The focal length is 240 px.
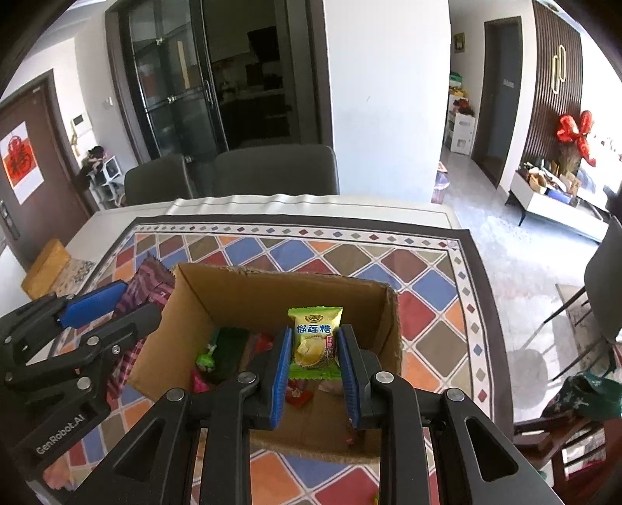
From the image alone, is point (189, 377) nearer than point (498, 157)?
Yes

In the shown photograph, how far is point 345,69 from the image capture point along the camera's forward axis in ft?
2.731

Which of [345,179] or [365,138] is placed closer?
[365,138]

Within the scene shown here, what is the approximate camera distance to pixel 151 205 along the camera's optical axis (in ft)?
2.186

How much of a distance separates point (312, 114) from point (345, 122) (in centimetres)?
25.2

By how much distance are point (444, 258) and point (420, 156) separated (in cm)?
96.2

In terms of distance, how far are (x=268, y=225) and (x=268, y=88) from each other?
312.8 centimetres

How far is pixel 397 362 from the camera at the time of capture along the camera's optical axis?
0.496 ft

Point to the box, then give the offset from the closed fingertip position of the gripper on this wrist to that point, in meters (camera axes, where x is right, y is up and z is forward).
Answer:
(271, 295), offset (-0.043, 0.009, 0.106)

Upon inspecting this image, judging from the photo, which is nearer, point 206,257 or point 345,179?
point 206,257

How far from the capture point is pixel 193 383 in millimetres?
255

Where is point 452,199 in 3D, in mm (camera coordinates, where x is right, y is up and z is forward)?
(1220, 604, 1812)

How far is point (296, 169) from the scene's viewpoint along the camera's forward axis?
58.1 cm

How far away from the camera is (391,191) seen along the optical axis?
1.301 metres

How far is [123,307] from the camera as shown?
125 mm

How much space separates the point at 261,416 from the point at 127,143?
2.126m

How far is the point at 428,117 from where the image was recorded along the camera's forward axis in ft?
3.037

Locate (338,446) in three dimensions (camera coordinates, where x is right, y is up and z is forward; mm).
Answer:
(27, -204, 217)
